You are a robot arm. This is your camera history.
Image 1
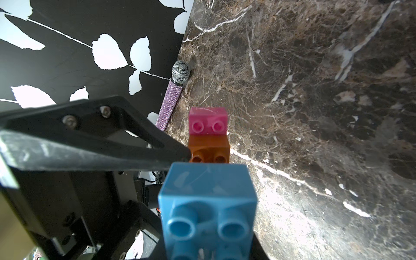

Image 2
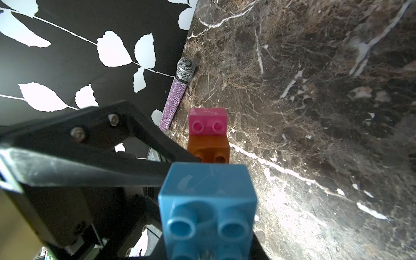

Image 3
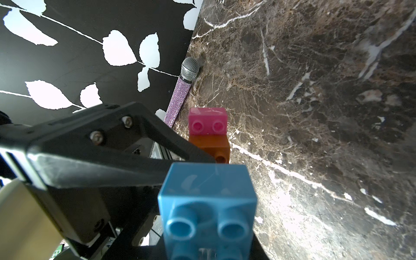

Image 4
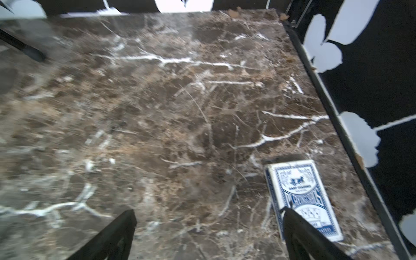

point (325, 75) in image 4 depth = 0.330 m
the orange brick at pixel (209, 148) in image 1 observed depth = 0.105 m
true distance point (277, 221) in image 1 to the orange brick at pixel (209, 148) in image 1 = 0.157 m
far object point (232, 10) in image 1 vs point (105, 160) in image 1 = Point (232, 10) in image 1
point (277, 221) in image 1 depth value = 0.190 m
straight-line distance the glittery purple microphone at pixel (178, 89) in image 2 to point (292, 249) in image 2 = 0.401 m
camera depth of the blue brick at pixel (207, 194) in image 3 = 0.048 m
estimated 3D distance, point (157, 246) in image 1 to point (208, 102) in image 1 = 0.296 m
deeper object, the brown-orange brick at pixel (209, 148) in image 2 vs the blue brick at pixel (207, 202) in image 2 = The brown-orange brick
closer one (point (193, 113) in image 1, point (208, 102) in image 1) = Point (193, 113) in image 1
